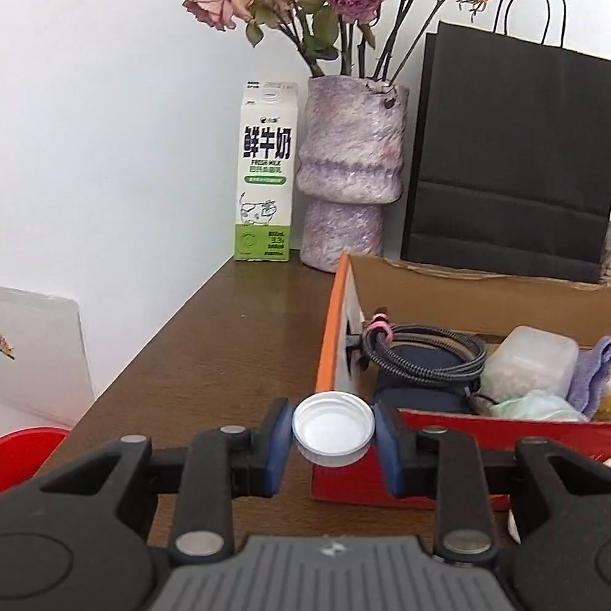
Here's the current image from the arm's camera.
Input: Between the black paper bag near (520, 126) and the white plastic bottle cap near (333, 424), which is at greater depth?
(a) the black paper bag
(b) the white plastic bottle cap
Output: (a)
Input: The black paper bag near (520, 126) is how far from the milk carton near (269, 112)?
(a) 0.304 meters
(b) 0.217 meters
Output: (a)
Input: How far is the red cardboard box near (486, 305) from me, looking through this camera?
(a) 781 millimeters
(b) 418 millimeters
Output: (b)
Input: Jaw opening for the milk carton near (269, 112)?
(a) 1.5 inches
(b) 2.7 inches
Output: (b)
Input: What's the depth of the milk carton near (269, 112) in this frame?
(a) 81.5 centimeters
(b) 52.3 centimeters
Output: (b)
